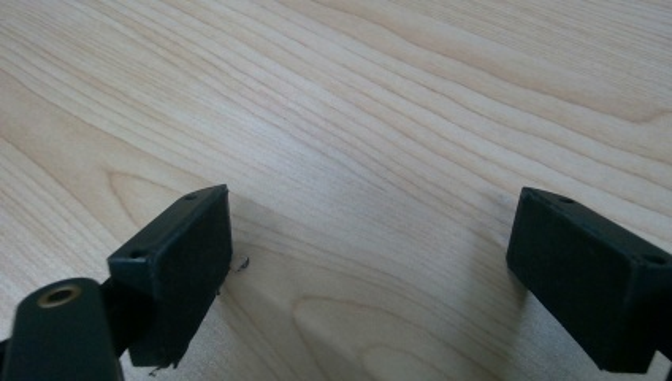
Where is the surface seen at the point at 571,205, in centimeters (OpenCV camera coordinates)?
(5.3, 0.3, 7.7)

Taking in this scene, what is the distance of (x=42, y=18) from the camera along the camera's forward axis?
152 millimetres

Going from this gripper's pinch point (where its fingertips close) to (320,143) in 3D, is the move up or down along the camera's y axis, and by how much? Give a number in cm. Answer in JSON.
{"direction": "up", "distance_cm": 2.3}

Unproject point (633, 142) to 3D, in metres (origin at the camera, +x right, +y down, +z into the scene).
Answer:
(0.104, -0.017, 0.120)

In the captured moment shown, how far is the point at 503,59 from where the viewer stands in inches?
5.42

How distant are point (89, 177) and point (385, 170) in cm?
10.0

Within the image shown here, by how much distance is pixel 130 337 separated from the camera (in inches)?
2.37

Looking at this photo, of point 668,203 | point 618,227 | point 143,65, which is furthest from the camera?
point 143,65

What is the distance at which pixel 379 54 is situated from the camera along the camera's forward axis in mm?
140

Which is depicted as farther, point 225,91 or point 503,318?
point 225,91

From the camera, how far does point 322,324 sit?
9.4 cm

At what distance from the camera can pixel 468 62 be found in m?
0.137

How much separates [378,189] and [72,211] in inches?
3.88

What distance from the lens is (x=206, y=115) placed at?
0.127 m

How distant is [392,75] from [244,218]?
78 millimetres

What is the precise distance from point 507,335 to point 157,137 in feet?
0.419

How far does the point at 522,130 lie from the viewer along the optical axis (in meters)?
0.122

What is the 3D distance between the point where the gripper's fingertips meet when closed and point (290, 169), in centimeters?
2.8

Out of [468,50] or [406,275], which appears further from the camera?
[468,50]

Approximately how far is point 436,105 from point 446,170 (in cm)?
2.8

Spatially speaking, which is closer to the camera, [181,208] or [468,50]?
[181,208]

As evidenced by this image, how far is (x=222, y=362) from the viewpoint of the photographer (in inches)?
3.55

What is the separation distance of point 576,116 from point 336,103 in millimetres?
88

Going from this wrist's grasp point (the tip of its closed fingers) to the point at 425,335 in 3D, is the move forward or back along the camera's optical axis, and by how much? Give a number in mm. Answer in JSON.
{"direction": "back", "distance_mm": 20}

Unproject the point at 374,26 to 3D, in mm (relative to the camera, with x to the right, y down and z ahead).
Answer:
(17, -70, 147)

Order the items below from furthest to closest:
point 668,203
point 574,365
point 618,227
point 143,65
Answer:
1. point 143,65
2. point 668,203
3. point 574,365
4. point 618,227

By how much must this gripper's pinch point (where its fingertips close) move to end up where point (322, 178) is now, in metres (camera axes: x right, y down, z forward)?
(-0.013, -0.010, 0.002)
